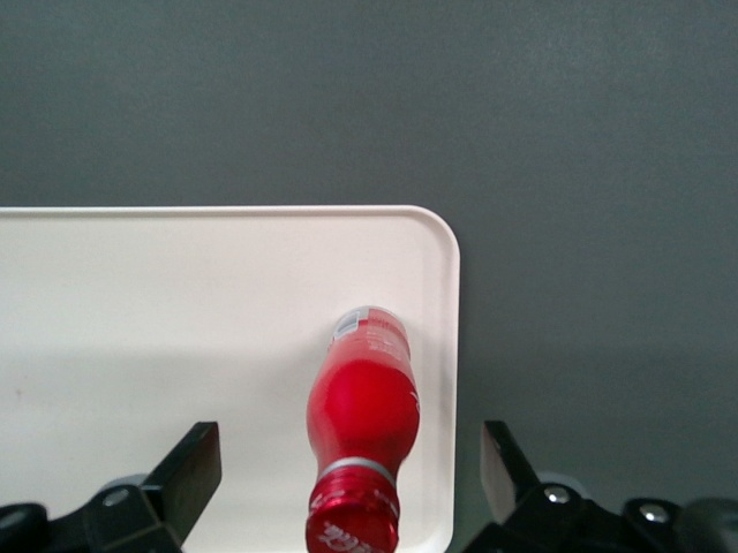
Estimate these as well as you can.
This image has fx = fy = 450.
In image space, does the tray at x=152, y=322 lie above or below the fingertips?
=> Above
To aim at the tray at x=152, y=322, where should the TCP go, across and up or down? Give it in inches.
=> Left by 5.7 inches; up by 0.1 inches
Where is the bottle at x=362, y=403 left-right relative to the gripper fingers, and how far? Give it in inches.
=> Right by 0.2 inches
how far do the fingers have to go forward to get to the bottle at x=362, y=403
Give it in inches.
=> 0.9 inches
